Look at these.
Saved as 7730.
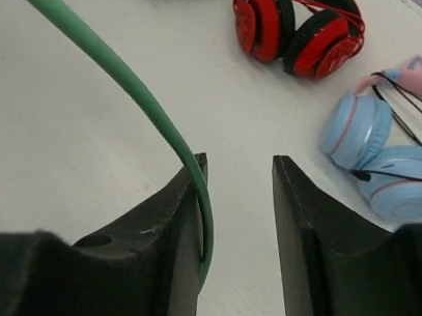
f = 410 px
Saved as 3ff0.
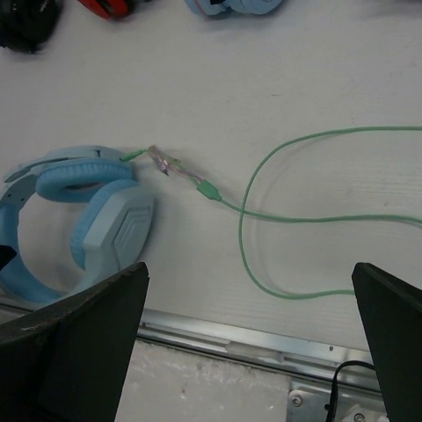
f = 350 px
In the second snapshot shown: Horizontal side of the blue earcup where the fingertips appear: right
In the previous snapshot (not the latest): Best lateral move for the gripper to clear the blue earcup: left.
